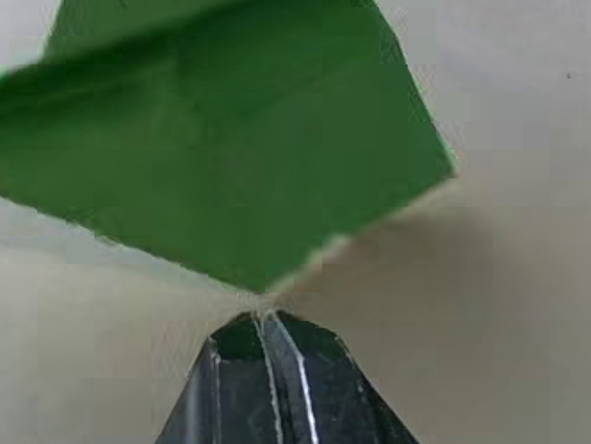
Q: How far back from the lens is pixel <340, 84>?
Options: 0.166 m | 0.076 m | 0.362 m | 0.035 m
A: 0.166 m
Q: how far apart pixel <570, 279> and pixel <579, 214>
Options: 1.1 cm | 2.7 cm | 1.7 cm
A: 2.7 cm
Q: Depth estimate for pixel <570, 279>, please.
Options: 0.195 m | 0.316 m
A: 0.195 m
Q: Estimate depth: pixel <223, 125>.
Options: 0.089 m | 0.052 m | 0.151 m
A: 0.151 m
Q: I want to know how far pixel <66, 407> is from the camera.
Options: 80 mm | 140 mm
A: 140 mm
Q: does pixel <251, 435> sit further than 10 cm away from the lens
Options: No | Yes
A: No
